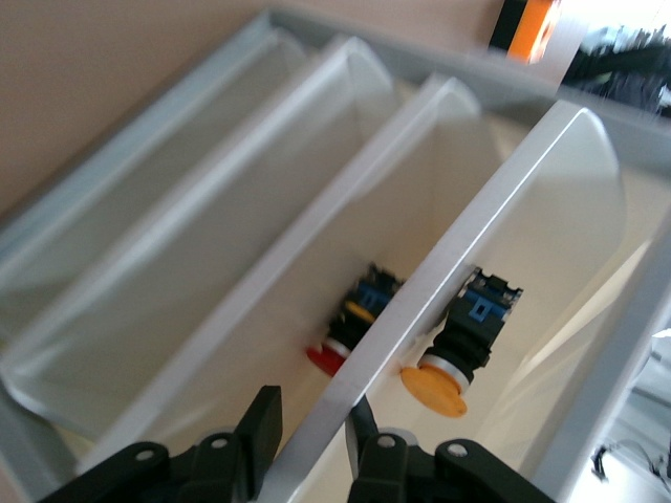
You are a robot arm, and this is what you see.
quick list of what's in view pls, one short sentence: A grey-white bin with dividers, two push-button switches with red and orange caps, black gripper fingers, and some blurry black and orange items in the background.
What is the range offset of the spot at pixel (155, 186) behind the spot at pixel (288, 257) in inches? The additional distance from the camera to the spot at pixel (155, 186), beyond the spot at pixel (288, 257), is 2.5 inches.
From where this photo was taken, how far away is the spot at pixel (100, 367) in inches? From the lens, the spot at pixel (100, 367) is about 8.0 inches away.
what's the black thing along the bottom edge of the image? the gripper's fingers
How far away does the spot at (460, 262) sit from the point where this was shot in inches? The estimated depth of the spot at (460, 262) from the camera is 6.7 inches.
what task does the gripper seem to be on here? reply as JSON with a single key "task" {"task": "picking or sorting push-button switches in a divided bin"}
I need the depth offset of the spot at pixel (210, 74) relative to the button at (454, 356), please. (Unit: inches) Along the viewing axis, the spot at pixel (210, 74) lies beyond the button at (454, 356) by 2.0 inches.
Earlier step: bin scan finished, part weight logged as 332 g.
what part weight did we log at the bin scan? The logged part weight was 332 g.
